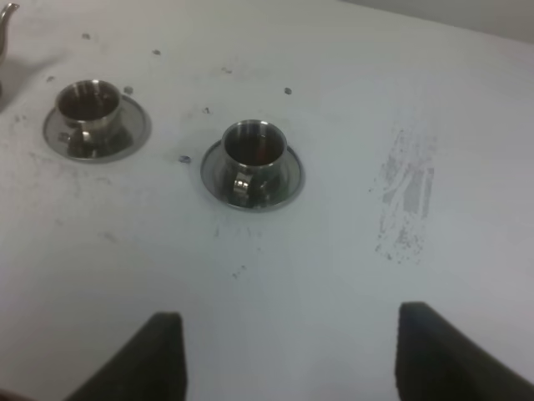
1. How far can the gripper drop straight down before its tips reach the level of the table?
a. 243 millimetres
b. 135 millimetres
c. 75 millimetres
a.
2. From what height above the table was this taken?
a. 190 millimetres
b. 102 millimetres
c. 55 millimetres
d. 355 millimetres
d.
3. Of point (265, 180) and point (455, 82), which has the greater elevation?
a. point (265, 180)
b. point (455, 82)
a.
